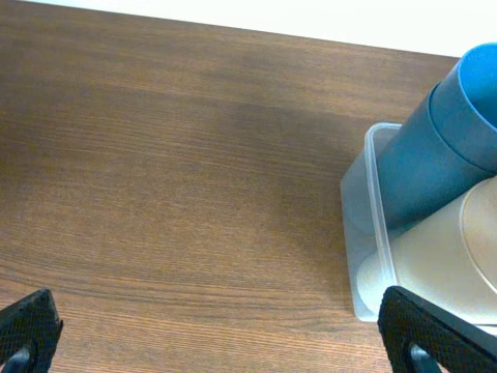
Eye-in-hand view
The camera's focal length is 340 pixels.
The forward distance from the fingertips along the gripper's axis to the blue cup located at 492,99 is 19.0 cm.
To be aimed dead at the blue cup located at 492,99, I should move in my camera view up.
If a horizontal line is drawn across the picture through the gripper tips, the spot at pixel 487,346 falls below it.
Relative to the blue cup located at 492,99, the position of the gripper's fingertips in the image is lower.
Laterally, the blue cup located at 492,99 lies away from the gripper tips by 20.9 cm right.
